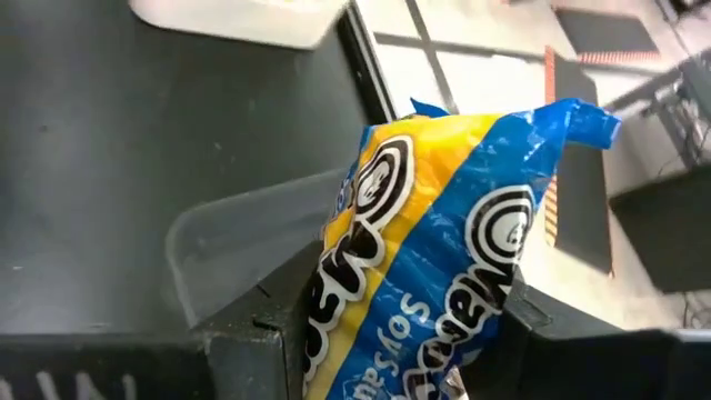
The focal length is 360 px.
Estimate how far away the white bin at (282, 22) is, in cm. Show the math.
Physical size ≈ 15.9 cm
Edges: (153, 24), (331, 24)
Size in pixels = 331 - 153 = 178 px
Distance from the camera = focal length * physical size / size in pixels = 360 * 15.9 / 178 = 32.2 cm
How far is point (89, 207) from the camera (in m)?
0.25
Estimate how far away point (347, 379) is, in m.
0.07
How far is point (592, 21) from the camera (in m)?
2.81
